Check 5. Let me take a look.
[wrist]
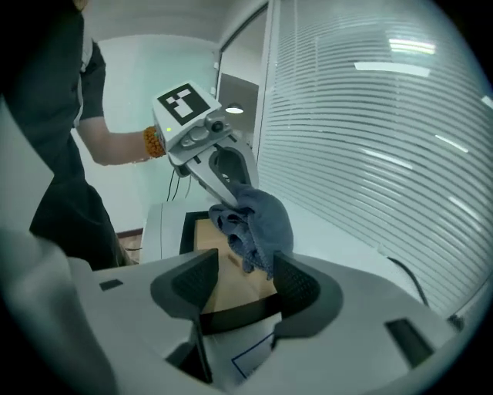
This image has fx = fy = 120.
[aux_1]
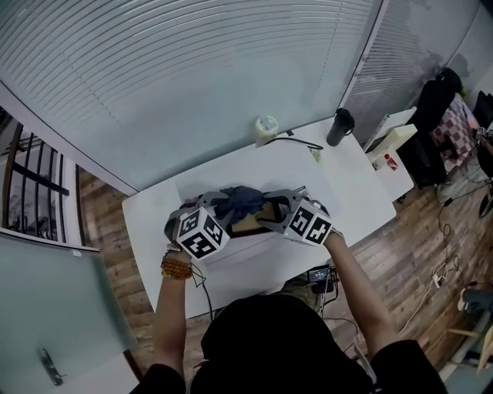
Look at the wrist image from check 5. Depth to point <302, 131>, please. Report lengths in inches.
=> It's about 15.4 inches away.
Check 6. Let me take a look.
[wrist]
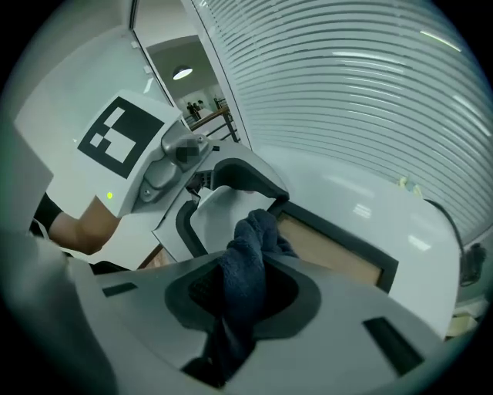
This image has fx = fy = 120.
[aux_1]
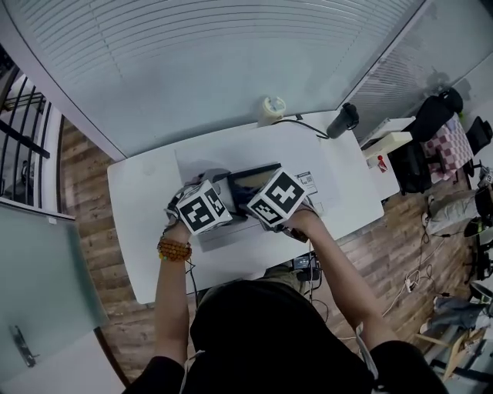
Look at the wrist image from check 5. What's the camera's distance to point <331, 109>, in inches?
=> Looks like 11.2 inches.
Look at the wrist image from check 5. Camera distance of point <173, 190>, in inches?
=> 46.1 inches, roughly.
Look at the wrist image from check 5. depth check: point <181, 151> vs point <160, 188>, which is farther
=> My answer is point <160, 188>.
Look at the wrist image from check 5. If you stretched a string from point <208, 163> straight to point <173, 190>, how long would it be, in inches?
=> roughly 50.3 inches
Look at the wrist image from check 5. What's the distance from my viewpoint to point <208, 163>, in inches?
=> It's roughly 5.8 inches from the lens.
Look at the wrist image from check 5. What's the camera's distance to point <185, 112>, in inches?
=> I'd say 4.5 inches.
